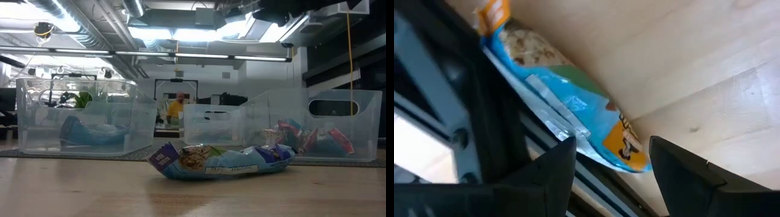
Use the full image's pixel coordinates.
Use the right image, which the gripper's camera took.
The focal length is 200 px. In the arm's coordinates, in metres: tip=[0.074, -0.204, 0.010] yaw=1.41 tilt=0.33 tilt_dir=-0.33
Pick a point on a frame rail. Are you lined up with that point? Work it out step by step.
Frame rail: pixel (484, 121)
Going straight down, the gripper lands at: (606, 144)
Gap right in the picture ≈ -0.055 m
Gap up in the picture ≈ 0.026 m
Picture right, in the arm's axes = (cos(yaw), sin(yaw)) = (cos(1.41), sin(1.41)) = (0.160, 0.987)
Picture up, in the arm's axes = (-sin(yaw), cos(yaw)) = (-0.987, 0.160)
Move = gap right × picture right + gap up × picture up = -0.055 × (0.160, 0.987) + 0.026 × (-0.987, 0.160) = (-0.034, -0.050) m
New position = tip + move = (0.074, -0.204) + (-0.034, -0.050) = (0.040, -0.254) m
Distance to move = √((-0.034)² + (-0.050)²) = 0.060 m
Lined up (within 0.02 m)? 0.060 ≥ 0.02, so no
